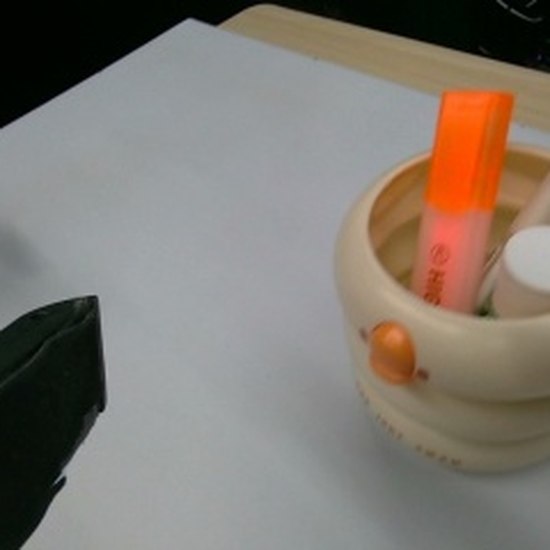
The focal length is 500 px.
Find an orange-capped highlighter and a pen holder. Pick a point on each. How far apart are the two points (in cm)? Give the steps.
Orange-capped highlighter: pixel (475, 111), depth ≈ 16.1 cm
Pen holder: pixel (468, 379), depth ≈ 14.4 cm
Offset in the image plane ≈ 8.4 cm
Depth offset = 16.1 - 14.4 = 1.7 cm
Distance = √(offset in the image plane² + depth offset²) = √(8.4² + 1.7²) = 8.6 cm
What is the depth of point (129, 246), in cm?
33.9
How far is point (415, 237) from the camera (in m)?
0.213
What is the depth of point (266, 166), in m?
0.364
